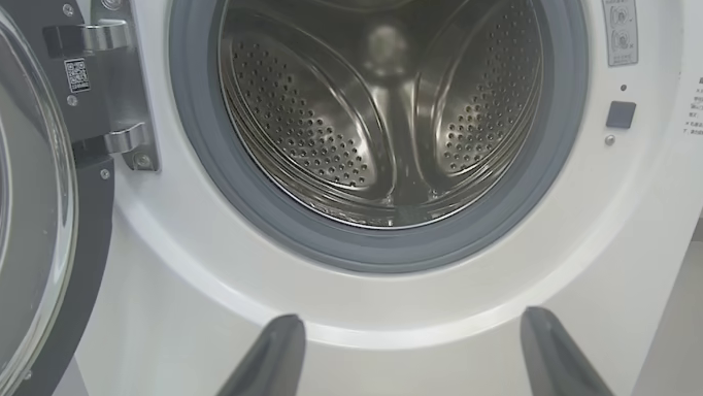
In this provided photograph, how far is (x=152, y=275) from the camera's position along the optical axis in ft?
1.60

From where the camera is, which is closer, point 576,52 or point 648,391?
point 576,52

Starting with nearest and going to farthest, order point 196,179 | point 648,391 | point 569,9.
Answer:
point 569,9
point 196,179
point 648,391

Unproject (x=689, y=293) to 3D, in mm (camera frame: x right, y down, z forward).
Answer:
(751, 207, 1017)

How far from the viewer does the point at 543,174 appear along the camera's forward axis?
449 millimetres

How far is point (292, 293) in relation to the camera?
510 mm

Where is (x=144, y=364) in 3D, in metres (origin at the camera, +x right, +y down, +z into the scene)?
(-0.209, 0.171, 0.528)

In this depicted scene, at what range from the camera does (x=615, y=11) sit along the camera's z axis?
1.311 feet

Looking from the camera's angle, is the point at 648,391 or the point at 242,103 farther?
the point at 648,391

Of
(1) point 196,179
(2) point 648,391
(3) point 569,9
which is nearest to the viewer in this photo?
(3) point 569,9

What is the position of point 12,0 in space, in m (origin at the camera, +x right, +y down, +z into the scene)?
(-0.193, -0.112, 0.335)

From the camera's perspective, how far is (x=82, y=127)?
0.40 m

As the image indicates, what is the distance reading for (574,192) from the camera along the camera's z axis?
0.45 m

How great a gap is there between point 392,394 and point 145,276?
0.27 meters

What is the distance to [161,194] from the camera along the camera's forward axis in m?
0.48

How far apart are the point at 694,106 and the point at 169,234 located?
0.47 meters

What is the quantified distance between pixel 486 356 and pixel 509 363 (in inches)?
1.11

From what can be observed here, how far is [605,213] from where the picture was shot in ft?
1.49

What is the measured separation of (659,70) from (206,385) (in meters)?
0.52

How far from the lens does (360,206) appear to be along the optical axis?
1.689 ft

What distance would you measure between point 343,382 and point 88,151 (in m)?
0.31

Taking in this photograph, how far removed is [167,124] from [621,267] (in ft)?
1.41
